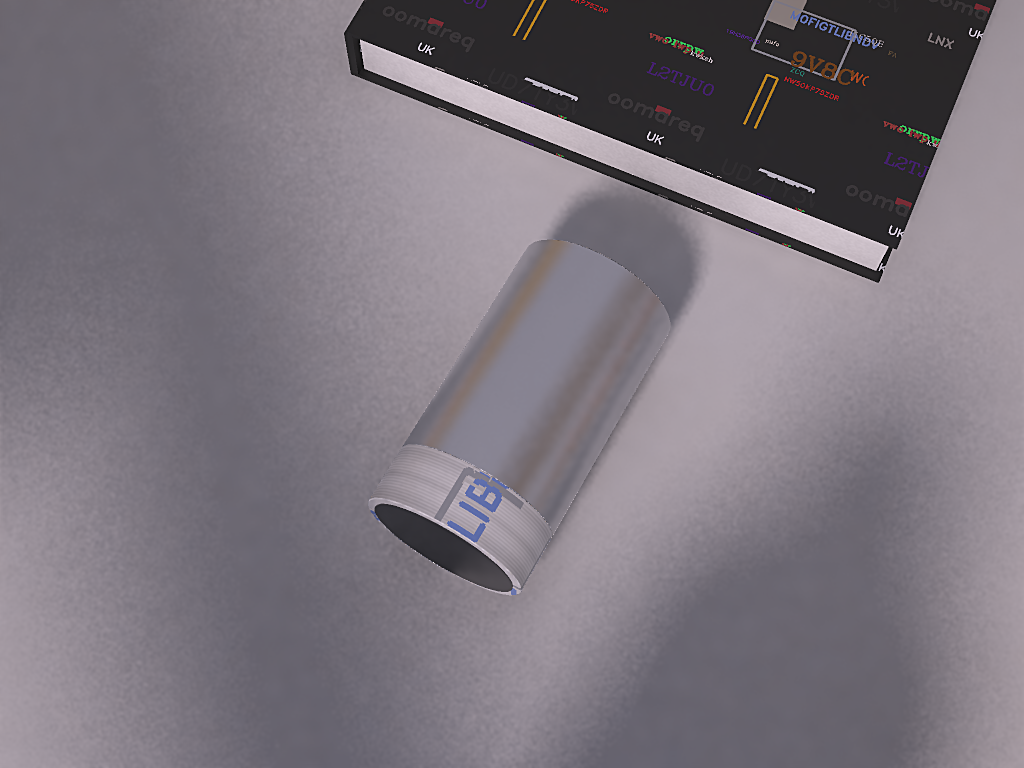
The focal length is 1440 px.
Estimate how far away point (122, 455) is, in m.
0.291
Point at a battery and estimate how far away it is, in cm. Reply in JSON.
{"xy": [522, 415], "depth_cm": 25.9}
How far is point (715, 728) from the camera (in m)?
0.271
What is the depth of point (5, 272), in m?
0.306
